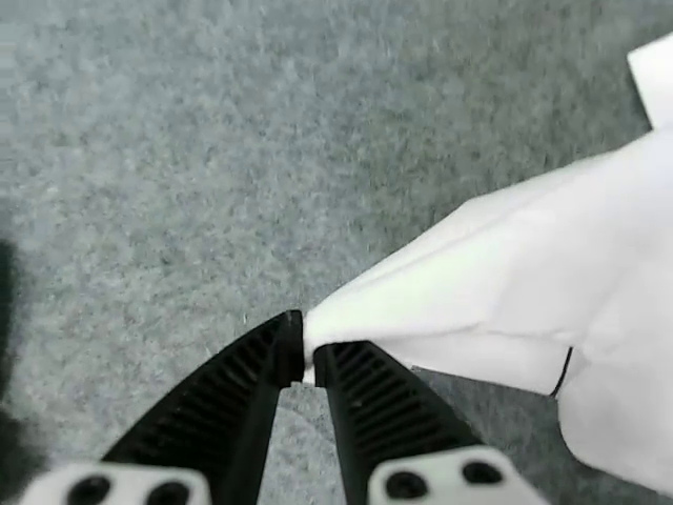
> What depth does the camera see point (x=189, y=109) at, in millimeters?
175 mm
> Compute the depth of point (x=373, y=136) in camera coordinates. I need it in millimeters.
172 mm
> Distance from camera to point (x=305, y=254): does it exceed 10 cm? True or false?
true
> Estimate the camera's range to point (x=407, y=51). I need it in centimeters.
16.7 cm
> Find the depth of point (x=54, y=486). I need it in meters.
0.070 m
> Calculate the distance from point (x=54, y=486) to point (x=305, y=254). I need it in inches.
4.6 in
